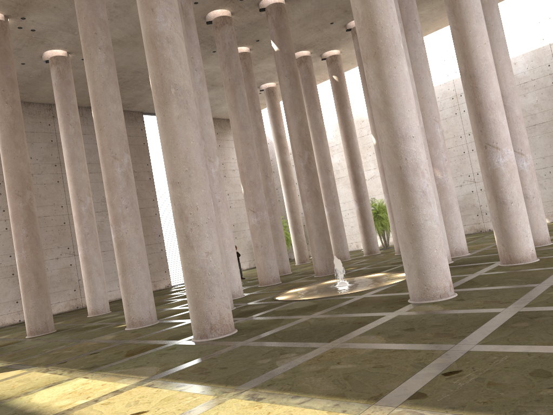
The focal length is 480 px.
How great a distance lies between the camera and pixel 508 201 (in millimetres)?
11200

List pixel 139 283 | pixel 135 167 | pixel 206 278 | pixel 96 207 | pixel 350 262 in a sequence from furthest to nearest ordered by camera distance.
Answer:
pixel 135 167 > pixel 96 207 > pixel 350 262 > pixel 139 283 > pixel 206 278

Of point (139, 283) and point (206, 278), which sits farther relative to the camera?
point (139, 283)

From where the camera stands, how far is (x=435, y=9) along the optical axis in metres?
21.6

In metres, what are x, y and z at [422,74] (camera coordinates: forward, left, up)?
(15.71, -4.79, 4.37)

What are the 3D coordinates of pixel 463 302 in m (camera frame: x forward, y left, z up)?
(7.91, -3.09, -1.58)

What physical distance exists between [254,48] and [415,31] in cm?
873

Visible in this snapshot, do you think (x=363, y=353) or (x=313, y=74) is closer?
(x=363, y=353)

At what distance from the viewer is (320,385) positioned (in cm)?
501

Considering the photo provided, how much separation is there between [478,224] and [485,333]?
821 inches

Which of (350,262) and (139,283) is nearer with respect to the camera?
(139,283)

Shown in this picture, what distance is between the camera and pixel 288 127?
17871 mm

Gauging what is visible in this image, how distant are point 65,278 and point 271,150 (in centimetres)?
1670

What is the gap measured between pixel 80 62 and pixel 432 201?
17287 millimetres

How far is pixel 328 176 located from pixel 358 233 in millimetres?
7903

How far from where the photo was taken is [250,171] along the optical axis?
17.8 meters

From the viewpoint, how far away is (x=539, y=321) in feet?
19.5

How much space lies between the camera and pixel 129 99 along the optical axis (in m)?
26.0

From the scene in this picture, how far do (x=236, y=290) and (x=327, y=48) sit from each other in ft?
46.8

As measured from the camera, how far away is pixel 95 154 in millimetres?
25787

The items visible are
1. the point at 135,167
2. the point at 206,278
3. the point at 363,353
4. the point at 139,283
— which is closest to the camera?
the point at 363,353

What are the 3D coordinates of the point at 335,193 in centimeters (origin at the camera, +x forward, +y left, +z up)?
(2333, -285, 67)

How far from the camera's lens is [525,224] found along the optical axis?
11187 mm
